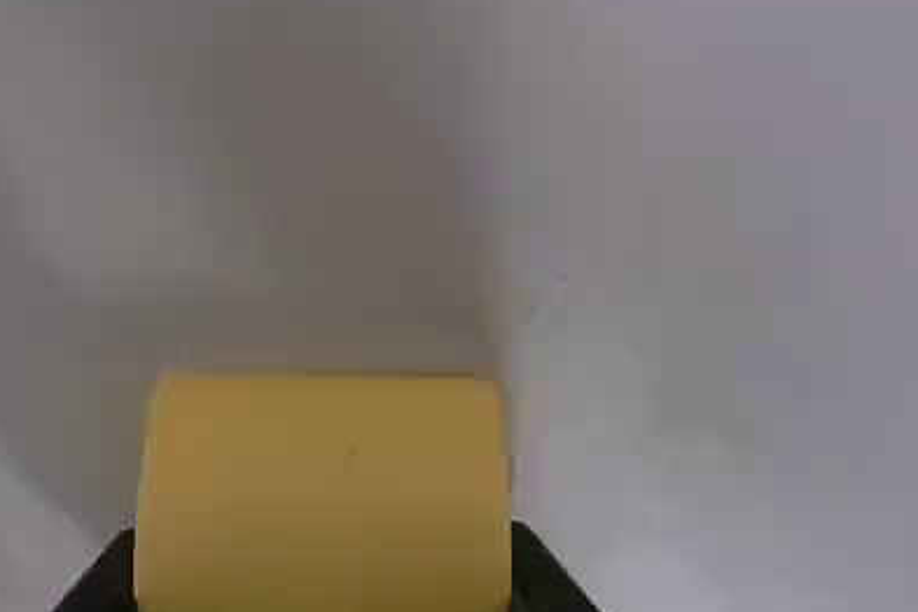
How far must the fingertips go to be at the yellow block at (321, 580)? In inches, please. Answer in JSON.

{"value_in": 0.9}

